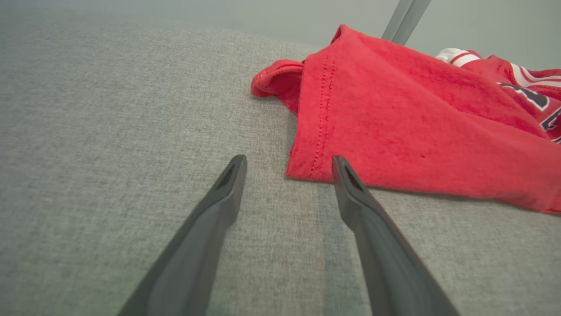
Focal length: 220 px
### how far away is the point at (218, 183) from the camera in this shot
Answer in a sentence.
The z-distance from the camera to the point at (218, 183) is 0.085 meters.

### I need to know which of the point at (271, 48) and the point at (378, 289) is farther from the camera. Answer in a sentence.
Of the point at (271, 48) and the point at (378, 289), the camera is farther from the point at (271, 48).

### Is the point at (266, 131) out past 0.077 meters from the camera?
yes

### Tell me the distance from the viewpoint to the point at (443, 150). Answer in a sentence.
The distance between the lens and the point at (443, 150) is 0.117 meters.

### The point at (237, 108) or the point at (392, 204): which one is farther away from the camera? Answer in a sentence.
Of the two, the point at (237, 108) and the point at (392, 204), the farther is the point at (237, 108).

### I'd like to know the distance between the point at (266, 131) and the point at (271, 48). Answer in a sentence.
The 3D distance between the point at (266, 131) and the point at (271, 48) comes to 0.125 meters.

